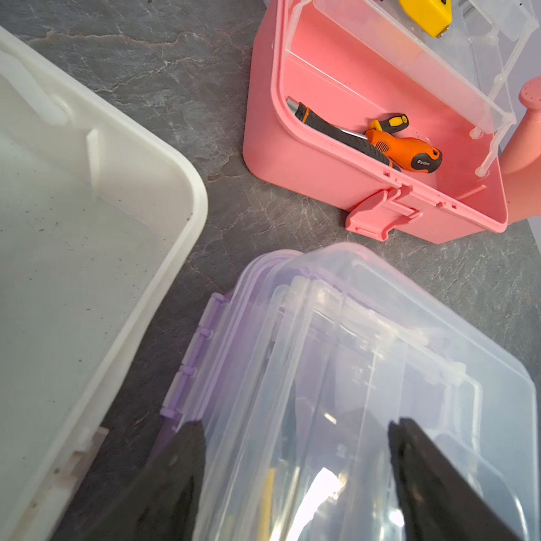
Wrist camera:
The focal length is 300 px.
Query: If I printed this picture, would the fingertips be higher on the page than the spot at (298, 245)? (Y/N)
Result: N
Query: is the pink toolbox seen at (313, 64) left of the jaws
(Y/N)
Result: N
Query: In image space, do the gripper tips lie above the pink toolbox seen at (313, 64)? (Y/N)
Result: N
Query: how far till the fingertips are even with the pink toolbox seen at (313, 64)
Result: 0.291 meters
